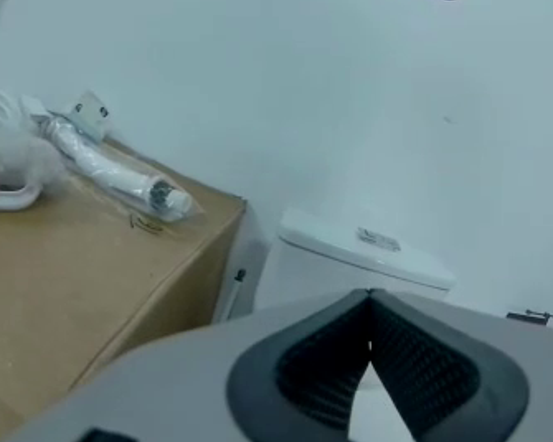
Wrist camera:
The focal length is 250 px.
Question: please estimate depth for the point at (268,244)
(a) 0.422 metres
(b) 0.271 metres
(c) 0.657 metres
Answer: c

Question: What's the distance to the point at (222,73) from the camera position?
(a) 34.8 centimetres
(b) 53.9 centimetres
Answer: b

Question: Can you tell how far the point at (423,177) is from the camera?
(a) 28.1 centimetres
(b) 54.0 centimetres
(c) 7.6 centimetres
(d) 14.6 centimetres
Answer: b

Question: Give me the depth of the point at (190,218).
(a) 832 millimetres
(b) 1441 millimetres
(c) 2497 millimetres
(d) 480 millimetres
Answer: d

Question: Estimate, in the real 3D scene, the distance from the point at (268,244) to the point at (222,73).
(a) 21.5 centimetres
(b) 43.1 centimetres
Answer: b

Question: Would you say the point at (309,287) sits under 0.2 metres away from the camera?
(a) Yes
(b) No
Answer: b

